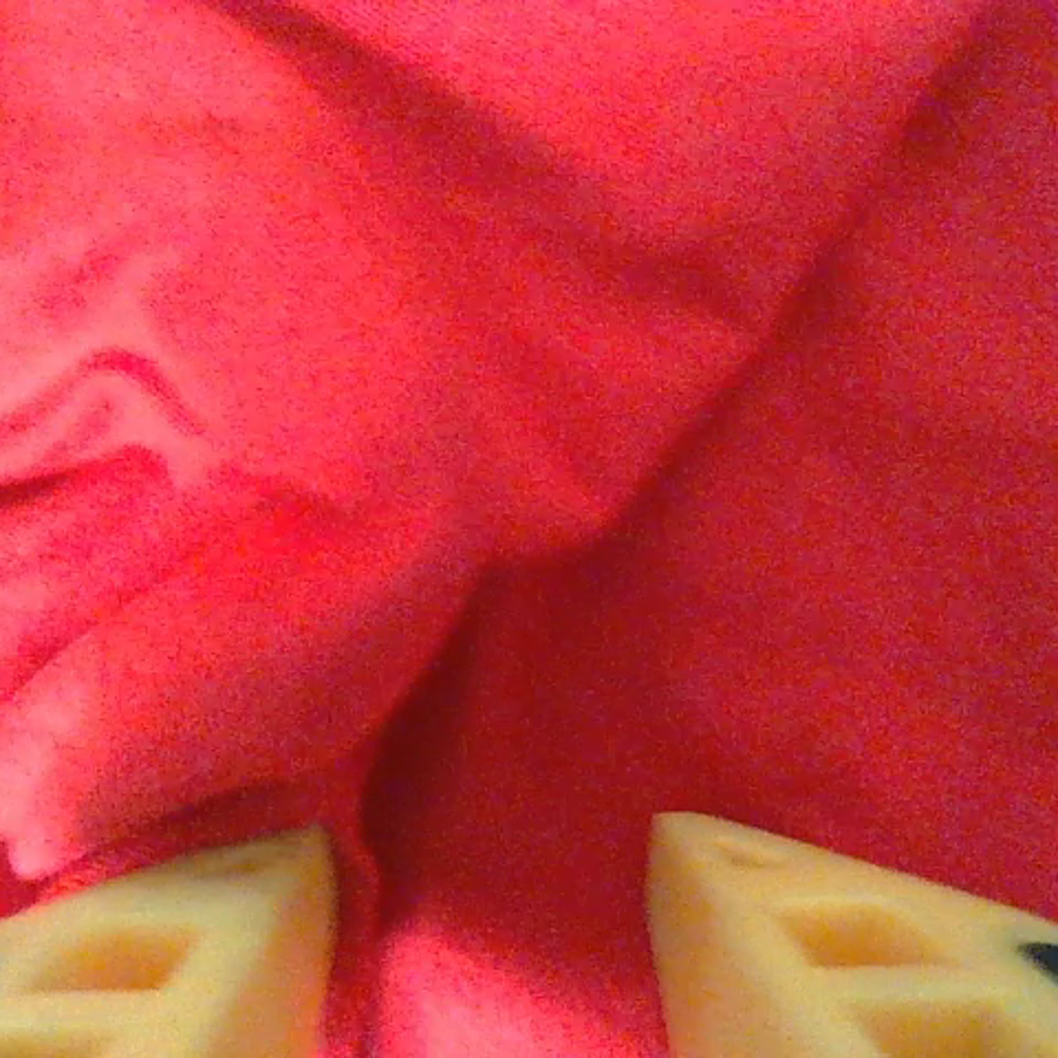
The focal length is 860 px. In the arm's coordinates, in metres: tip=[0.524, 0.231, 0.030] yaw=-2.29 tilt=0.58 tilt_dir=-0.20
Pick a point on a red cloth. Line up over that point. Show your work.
Red cloth: at (483, 435)
Spot straight below the gripper: (493, 856)
Error right in the image ≈ 0.004 m
Error up in the image ≈ 0.044 m
Image right, in the arm's axes = (cos(yaw), sin(yaw)) = (cos(-2.29), sin(-2.29)) = (-0.659, -0.752)
Image up, in the arm's axes = (-sin(yaw), cos(yaw)) = (0.752, -0.659)
Move = error right * image right + error up * image up = 0.004 * (-0.659, -0.752) + 0.044 * (0.752, -0.659) = (0.030, -0.032) m
New position = tip + move = (0.524, 0.231) + (0.030, -0.032) = (0.554, 0.199) m
Distance to move = sqrt(0.030^2 + (-0.032)^2) = 0.044 m
Already lined up (within 0.02 m)? 0.044 >= 0.02, so no
